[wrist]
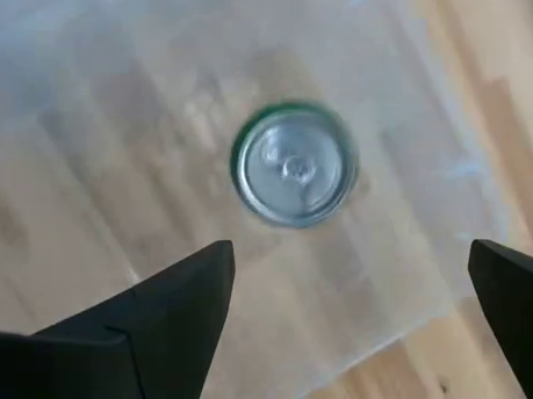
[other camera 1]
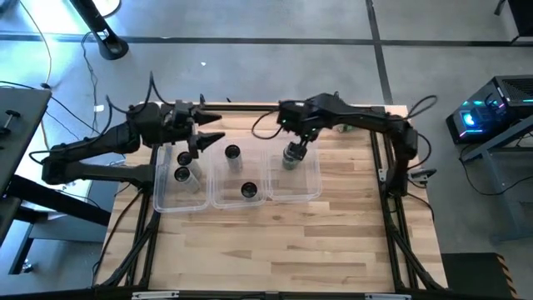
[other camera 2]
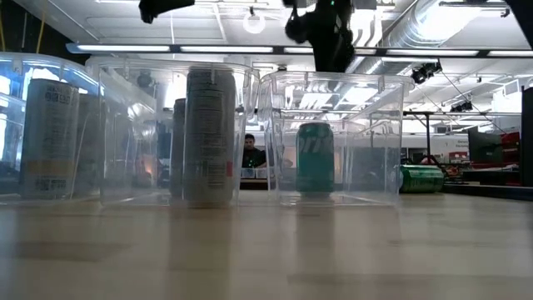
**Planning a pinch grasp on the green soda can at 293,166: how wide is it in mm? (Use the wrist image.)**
58 millimetres

